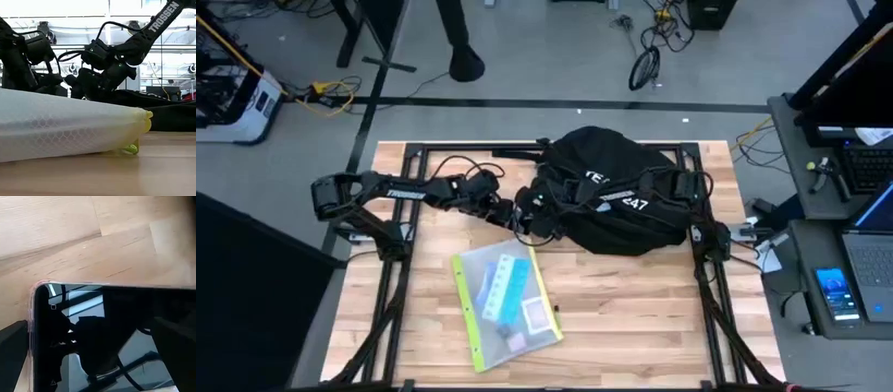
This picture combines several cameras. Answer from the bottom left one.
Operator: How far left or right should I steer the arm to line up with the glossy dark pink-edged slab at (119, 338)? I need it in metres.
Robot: 0.019 m right, roughly.
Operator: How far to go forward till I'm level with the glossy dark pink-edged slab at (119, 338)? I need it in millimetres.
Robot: Still 7 mm.
